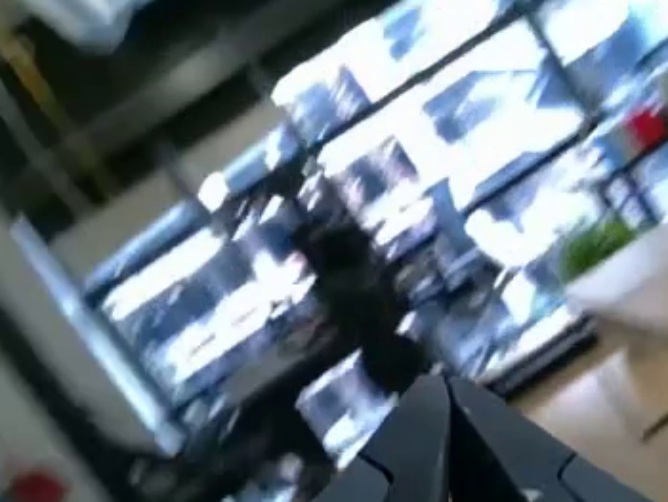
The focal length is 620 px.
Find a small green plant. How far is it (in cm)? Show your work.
Position in the image: (602, 237)
Opposite edges: (559, 266), (623, 224)
Size in pixels = √((623 − 559)² + (266 − 224)²) = 77 px
Physical size ≈ 8.2 cm
Depth = focal length × physical size ÷ size in pixels = 620 × 8.2 ÷ 77 = 66.0 cm
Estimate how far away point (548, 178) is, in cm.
394.1
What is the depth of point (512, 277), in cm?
375.3
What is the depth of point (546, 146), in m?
3.958
